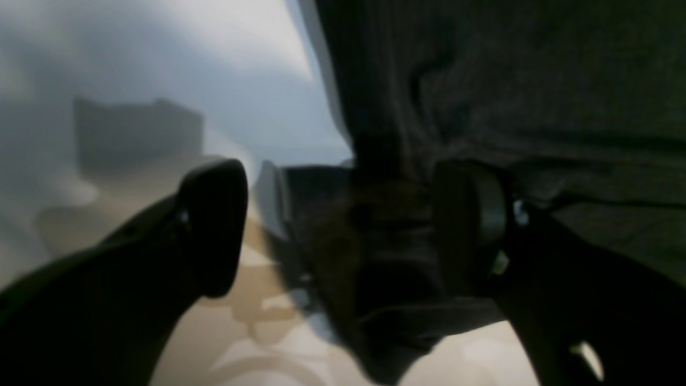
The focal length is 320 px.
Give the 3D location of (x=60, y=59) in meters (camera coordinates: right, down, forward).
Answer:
(-0.106, -0.050, 0.121)

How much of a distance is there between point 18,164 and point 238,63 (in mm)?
102

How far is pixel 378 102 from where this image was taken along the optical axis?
11.8 cm

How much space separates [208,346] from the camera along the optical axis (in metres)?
0.17

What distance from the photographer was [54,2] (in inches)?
4.52

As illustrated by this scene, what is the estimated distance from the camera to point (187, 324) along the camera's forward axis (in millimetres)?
166

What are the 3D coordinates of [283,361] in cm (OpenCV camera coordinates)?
(-3.3, 9.4, 17.8)

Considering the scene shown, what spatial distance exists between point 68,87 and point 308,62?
0.303 feet

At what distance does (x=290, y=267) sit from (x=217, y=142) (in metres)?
0.07

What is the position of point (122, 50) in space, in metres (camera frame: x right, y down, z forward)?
(-0.082, -0.053, 0.121)

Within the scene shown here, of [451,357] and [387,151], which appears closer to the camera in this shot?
[387,151]

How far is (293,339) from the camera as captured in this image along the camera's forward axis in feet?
0.57

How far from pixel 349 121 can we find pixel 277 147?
3.3 centimetres

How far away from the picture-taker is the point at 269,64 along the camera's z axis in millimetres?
125

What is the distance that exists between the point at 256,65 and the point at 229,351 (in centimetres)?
14.6

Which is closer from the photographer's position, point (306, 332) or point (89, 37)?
point (89, 37)

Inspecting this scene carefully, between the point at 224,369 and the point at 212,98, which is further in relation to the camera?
the point at 224,369

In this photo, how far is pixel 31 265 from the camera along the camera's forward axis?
14.8 cm

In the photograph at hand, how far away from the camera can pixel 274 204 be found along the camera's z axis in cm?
13.6

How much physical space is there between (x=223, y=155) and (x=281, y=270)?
6.1 centimetres

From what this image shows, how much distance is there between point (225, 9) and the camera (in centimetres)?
11.8
